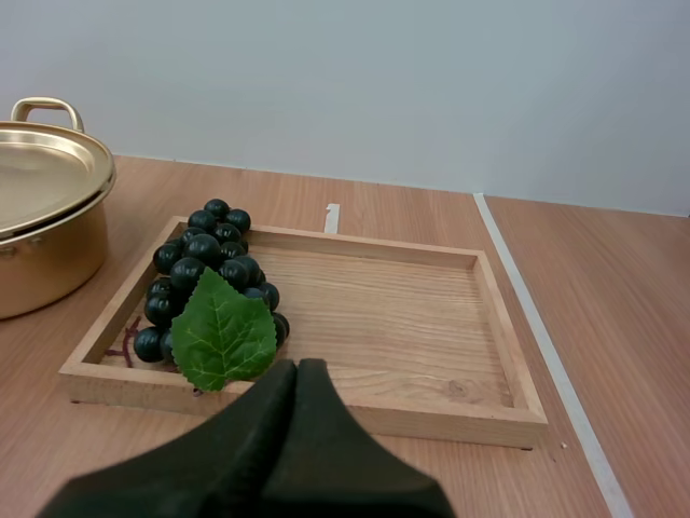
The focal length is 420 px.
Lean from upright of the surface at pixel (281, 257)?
~88 degrees
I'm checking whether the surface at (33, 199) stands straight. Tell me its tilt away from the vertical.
~82 degrees
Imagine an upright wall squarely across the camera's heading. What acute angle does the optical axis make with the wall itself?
~53 degrees
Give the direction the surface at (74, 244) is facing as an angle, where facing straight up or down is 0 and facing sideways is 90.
~78 degrees
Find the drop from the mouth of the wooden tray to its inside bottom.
~0.016 meters
